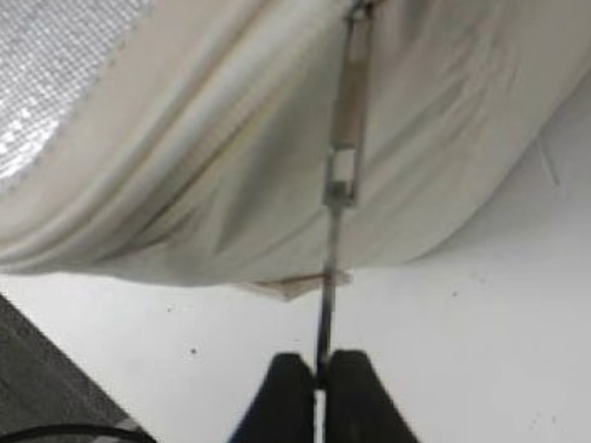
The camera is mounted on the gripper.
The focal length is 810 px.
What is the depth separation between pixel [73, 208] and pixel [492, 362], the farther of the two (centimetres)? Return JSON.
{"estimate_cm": 10.4}
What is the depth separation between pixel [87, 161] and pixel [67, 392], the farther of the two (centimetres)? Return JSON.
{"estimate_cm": 106.2}
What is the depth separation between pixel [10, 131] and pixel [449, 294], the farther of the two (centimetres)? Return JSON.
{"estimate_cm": 10.5}
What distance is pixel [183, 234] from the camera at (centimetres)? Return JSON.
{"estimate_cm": 13.0}
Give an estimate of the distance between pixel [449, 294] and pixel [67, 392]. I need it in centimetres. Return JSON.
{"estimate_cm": 104.5}
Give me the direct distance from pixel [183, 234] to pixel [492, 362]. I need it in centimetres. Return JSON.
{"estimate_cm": 12.4}
